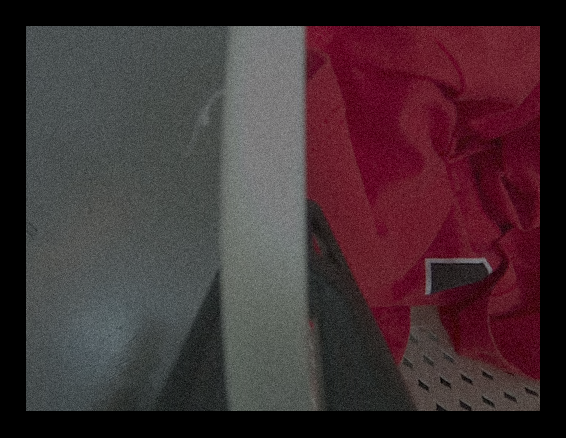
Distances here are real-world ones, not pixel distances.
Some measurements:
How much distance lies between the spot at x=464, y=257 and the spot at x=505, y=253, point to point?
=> approx 0.023 m
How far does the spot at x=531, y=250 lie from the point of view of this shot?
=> Looks like 0.174 m.
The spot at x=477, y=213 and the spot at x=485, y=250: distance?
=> Just about 0.018 m.
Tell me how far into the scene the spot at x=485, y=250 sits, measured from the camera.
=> 0.172 m from the camera.
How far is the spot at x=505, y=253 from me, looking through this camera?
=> Its depth is about 0.171 m.
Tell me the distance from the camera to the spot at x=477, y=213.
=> That's 0.172 m.
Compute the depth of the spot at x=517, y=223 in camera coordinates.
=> Its depth is about 0.167 m.
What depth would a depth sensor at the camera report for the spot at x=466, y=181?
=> Roughly 0.173 m from the viewpoint.
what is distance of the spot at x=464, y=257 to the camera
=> Approximately 0.164 m.
